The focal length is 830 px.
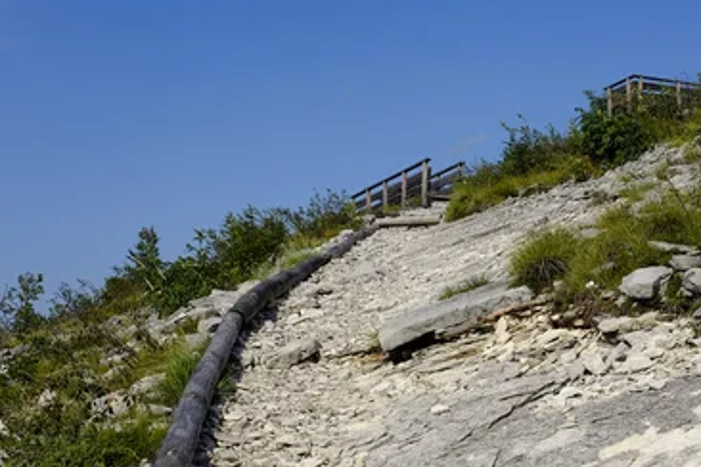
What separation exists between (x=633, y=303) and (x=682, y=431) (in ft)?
7.01

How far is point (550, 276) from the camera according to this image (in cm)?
814

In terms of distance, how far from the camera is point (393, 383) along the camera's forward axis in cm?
770

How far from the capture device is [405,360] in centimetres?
818

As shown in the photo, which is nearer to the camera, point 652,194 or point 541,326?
point 541,326

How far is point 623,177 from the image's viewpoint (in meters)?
12.4

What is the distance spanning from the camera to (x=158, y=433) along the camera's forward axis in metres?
7.05

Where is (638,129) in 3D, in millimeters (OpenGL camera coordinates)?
(5869, 2129, -16574)

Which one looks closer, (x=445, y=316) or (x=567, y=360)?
(x=567, y=360)

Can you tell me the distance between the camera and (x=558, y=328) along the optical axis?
7236mm

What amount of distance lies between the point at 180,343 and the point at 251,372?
1433mm

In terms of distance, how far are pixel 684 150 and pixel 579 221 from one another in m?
3.33

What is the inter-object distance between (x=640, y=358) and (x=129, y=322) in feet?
32.5

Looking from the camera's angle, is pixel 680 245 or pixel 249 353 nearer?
pixel 680 245

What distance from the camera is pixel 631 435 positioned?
5.07 meters

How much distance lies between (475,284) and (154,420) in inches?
151

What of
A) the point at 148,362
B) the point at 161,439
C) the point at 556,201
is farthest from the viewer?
the point at 556,201

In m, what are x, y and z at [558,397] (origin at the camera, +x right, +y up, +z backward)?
(1.55, -1.22, -6.03)

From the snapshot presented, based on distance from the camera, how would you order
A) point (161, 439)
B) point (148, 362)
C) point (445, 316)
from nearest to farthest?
point (161, 439) < point (445, 316) < point (148, 362)

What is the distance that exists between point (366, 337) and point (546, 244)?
2.28 metres

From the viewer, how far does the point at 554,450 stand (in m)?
5.27

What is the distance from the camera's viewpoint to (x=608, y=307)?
7.05 m

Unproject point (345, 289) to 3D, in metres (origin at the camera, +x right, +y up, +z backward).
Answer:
(-0.06, -0.87, -12.71)
